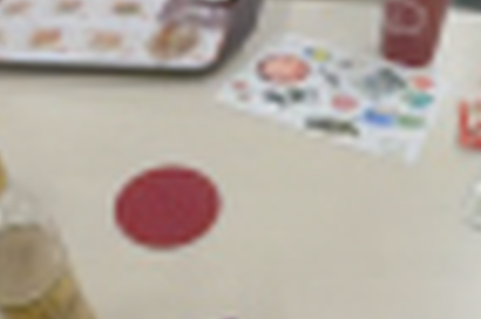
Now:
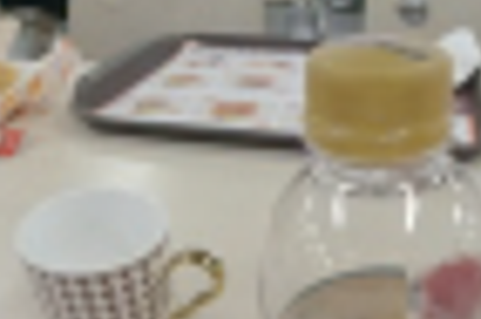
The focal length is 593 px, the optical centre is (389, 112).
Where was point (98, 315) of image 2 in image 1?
out of view
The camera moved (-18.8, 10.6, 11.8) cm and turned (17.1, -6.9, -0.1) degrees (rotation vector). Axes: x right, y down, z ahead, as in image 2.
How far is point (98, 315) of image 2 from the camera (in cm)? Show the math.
In image 1: out of view, so can't triangulate
Depth by eye ≈ 23.7 cm
